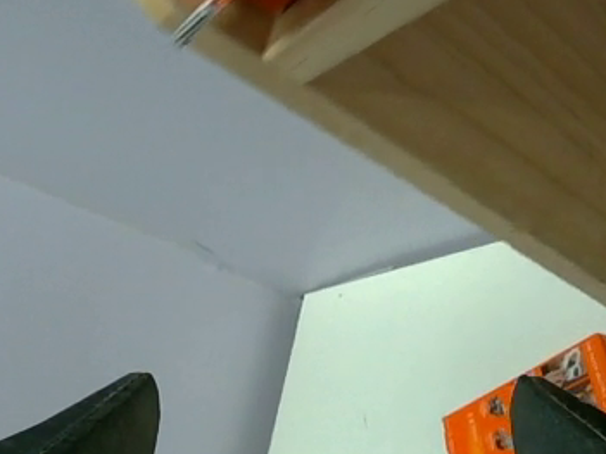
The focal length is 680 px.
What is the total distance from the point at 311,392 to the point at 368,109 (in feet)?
2.355

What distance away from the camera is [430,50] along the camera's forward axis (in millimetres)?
210

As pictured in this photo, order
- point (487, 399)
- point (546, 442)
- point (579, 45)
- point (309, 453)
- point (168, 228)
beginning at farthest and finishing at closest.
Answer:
1. point (168, 228)
2. point (309, 453)
3. point (487, 399)
4. point (579, 45)
5. point (546, 442)

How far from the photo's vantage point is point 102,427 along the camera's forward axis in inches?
4.51

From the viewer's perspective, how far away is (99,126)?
668 millimetres

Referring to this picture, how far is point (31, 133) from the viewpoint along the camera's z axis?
28.11 inches

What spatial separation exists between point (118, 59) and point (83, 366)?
1.382ft

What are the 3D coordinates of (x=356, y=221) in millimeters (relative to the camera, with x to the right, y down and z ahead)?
(59, -5, 742)

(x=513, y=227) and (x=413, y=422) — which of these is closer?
(x=513, y=227)

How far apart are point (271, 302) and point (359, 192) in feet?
1.221

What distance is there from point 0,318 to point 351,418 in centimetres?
42.0

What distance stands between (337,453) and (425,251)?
0.255 metres

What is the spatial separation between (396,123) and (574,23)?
0.105 meters

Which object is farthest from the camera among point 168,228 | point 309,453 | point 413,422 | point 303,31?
point 168,228

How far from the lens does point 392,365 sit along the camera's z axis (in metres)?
0.758

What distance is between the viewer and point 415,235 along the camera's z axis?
74.4 centimetres

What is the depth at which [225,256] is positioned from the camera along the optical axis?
0.927 metres

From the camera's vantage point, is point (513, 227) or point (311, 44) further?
point (513, 227)

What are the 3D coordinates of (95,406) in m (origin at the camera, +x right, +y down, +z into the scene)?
(-0.036, 0.031, 0.118)

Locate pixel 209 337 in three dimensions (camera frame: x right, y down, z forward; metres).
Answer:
(-0.127, 0.153, 0.933)

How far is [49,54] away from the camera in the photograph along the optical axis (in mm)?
574

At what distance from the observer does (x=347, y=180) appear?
0.661m

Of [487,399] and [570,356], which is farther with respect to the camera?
[487,399]
